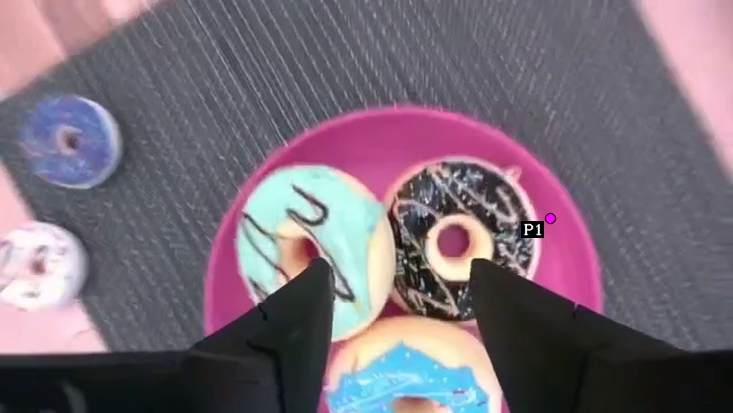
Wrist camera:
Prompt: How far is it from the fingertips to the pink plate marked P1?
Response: 0.110 m

